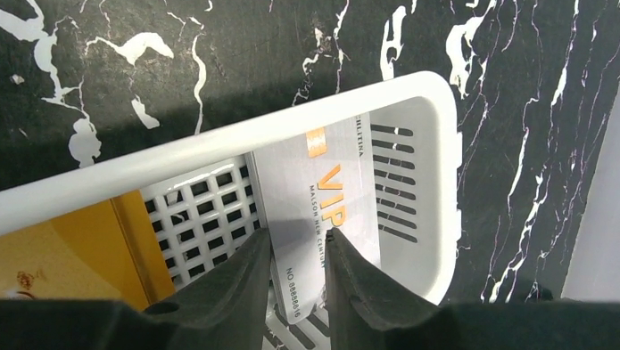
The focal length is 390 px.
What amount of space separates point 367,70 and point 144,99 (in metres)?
0.096

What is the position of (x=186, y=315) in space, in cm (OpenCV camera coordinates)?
(-2.2, 2.5, 6.8)

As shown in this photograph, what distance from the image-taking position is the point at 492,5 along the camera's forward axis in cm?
21.6

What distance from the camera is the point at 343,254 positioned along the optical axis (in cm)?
11.3

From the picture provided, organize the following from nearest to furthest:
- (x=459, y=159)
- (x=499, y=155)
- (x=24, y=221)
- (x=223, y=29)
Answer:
1. (x=24, y=221)
2. (x=223, y=29)
3. (x=459, y=159)
4. (x=499, y=155)

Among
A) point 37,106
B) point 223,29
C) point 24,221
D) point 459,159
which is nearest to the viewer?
point 24,221

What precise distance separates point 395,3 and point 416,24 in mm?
17

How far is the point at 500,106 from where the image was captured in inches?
9.59

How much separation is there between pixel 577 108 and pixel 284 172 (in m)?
0.276

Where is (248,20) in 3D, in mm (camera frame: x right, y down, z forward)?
(-22, -54, 136)

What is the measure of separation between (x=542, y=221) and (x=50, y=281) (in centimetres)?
34.4

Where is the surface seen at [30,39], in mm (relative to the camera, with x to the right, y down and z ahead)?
(-75, -36, 102)

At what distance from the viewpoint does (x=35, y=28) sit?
10.2cm

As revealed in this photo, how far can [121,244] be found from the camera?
0.413ft

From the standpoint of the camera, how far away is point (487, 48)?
22.2cm

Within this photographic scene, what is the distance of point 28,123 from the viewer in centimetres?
10.5

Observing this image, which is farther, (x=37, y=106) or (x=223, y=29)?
(x=223, y=29)

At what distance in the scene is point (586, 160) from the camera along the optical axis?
0.348m

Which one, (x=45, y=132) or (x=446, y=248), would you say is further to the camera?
(x=446, y=248)

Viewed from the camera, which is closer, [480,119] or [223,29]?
[223,29]

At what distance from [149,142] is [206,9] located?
0.155 feet

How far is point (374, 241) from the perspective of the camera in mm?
195

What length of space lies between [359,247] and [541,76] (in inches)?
7.24
